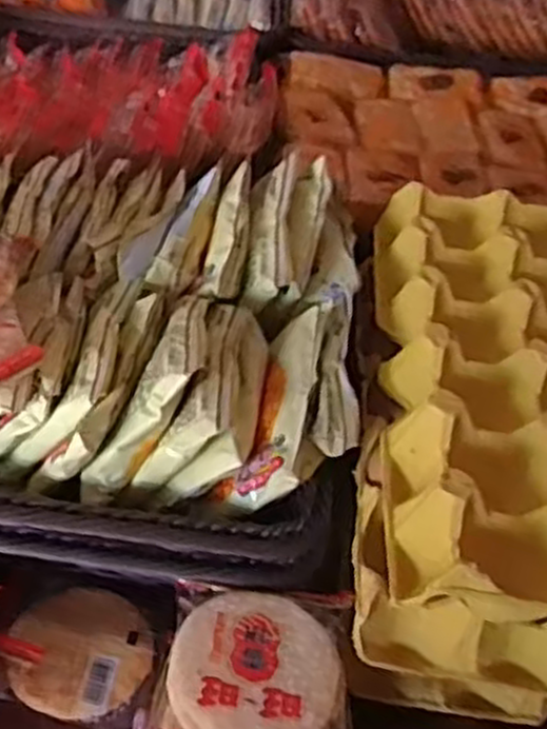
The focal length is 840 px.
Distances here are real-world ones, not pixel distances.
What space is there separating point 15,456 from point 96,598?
91 mm

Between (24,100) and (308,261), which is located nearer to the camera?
(308,261)

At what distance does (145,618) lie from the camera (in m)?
0.432

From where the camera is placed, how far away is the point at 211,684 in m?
0.355

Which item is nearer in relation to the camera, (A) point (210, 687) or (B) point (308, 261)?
(A) point (210, 687)

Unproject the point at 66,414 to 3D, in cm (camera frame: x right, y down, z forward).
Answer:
(-9.9, 2.5, 39.1)

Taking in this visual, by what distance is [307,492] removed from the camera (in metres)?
0.421

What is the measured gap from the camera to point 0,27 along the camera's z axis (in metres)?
0.798

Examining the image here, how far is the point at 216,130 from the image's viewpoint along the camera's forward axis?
25.50 inches

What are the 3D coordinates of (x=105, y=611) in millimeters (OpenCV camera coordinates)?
(-91, 134, 434)

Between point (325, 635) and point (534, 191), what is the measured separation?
0.430m

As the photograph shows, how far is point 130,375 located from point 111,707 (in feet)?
0.542

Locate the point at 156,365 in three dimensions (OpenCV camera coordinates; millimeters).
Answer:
(-57, 1, 402)

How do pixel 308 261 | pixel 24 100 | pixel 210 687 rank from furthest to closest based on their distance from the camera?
pixel 24 100
pixel 308 261
pixel 210 687

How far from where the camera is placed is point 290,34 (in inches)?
34.92

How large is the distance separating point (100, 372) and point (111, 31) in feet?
1.754

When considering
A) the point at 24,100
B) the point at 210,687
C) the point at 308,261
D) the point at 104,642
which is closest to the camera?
the point at 210,687

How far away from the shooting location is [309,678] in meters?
0.364

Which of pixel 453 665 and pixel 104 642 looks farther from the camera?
pixel 104 642

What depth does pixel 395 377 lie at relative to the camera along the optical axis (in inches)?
17.69

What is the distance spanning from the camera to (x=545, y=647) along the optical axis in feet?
1.258

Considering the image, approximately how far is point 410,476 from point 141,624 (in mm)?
158

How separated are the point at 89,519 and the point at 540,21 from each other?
2.909 feet
